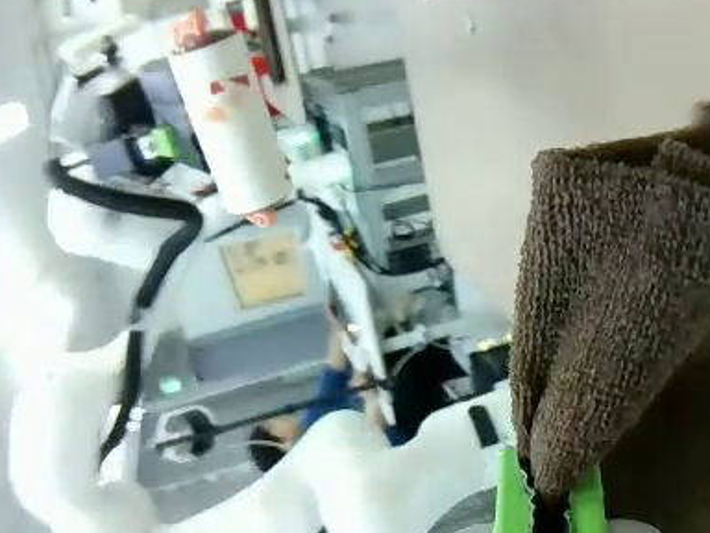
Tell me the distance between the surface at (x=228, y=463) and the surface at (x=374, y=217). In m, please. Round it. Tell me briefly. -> Somewhere around 2.9 meters.
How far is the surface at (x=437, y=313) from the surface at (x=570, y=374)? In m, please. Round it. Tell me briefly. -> Just about 2.4 meters.
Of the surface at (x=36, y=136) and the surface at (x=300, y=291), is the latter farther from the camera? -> nope
